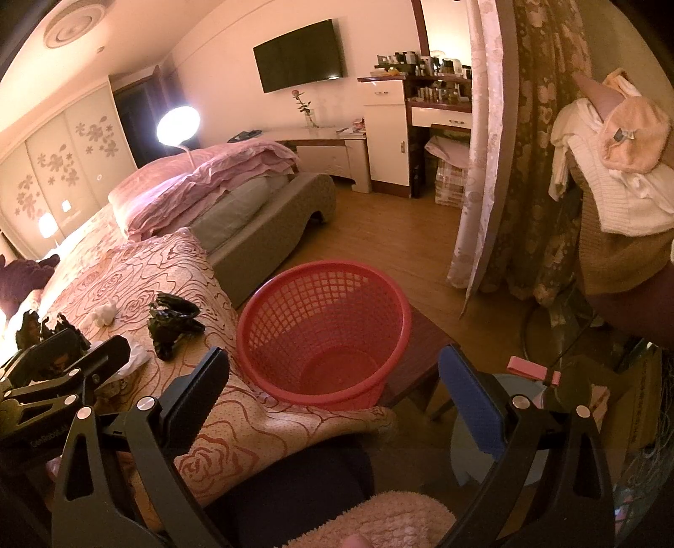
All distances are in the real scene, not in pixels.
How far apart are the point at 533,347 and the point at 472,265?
1.308 feet

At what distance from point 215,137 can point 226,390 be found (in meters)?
3.737

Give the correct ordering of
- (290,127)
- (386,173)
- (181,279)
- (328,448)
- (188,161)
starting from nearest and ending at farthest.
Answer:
1. (328,448)
2. (181,279)
3. (188,161)
4. (386,173)
5. (290,127)

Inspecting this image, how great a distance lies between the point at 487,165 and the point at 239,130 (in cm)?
296.9

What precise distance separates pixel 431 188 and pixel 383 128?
545 mm

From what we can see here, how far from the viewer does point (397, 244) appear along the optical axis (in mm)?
1256

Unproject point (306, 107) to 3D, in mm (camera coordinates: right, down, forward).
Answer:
(-222, -1343, 1720)

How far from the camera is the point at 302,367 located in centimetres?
41.7

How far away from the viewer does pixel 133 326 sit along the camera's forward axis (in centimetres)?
26.4

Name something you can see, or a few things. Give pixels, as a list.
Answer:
- empty red mesh plastic basket (261, 332)

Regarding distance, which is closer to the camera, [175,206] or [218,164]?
[175,206]

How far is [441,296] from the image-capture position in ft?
3.166

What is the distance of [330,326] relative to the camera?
0.421 meters

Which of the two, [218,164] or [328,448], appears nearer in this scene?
[328,448]

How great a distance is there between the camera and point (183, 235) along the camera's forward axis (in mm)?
429

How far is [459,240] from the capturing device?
31.31 inches

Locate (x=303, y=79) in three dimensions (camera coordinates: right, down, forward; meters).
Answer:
(-0.261, -1.660, 1.698)

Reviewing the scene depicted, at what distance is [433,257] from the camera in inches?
45.10
